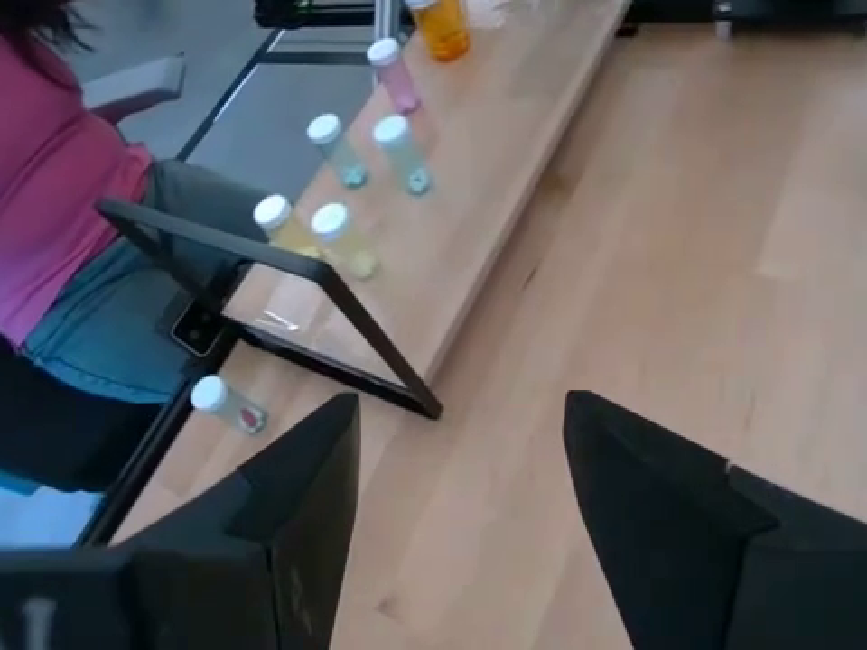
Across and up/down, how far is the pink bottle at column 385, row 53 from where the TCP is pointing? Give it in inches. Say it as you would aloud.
left: one inch / up: four inches
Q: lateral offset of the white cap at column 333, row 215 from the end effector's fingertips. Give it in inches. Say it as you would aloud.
left: three inches
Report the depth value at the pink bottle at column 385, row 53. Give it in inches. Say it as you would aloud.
nineteen inches
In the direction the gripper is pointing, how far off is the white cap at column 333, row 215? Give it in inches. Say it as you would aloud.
twelve inches
